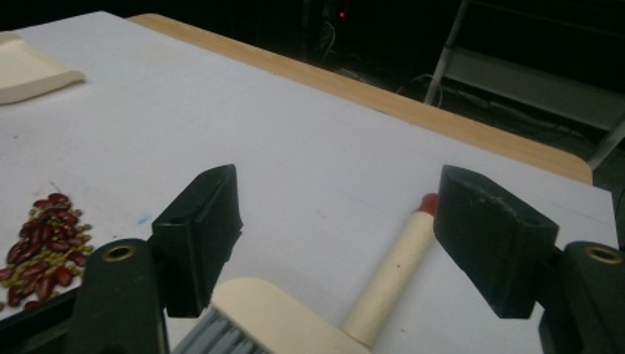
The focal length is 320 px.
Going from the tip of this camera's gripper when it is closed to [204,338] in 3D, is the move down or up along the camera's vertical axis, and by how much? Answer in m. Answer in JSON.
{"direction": "down", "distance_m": 0.081}

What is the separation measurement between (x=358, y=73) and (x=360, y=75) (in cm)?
2.3

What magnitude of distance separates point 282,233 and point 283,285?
0.141 ft

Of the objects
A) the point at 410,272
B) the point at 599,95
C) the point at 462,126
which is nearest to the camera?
the point at 410,272

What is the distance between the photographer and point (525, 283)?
2.71 inches

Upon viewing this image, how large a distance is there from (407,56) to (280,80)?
140.3 centimetres

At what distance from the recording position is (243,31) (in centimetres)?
144.8

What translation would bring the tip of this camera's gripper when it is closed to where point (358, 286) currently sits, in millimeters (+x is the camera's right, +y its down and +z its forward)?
(23, 69, 106)

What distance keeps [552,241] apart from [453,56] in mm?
1624

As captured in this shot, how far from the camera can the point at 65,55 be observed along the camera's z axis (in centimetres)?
44.1

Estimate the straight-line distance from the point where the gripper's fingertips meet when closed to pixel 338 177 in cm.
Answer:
18.7

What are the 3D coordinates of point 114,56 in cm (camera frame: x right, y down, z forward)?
(-27.9, -16.9, 44.9)

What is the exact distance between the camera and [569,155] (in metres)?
0.386

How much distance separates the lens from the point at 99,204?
0.830ft

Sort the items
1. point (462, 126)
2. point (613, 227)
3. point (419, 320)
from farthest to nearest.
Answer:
point (462, 126), point (613, 227), point (419, 320)

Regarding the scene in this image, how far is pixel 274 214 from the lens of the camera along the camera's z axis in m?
0.260

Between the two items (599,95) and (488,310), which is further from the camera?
(599,95)

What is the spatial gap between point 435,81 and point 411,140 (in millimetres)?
1350

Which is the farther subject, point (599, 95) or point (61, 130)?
point (599, 95)

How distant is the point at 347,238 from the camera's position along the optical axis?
9.78 inches

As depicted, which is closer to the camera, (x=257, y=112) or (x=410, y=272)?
(x=410, y=272)

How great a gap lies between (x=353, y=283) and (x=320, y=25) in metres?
1.804

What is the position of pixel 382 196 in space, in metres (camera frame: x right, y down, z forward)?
(0.063, 0.018, 0.285)

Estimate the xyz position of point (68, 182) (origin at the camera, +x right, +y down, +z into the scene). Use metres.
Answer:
(-0.205, 0.005, 0.268)

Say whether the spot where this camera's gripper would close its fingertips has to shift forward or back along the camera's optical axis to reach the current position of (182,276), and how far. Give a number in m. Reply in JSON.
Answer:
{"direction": "back", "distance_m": 0.043}

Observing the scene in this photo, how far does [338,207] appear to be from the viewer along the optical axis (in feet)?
0.889

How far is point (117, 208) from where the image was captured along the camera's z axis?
0.251 meters
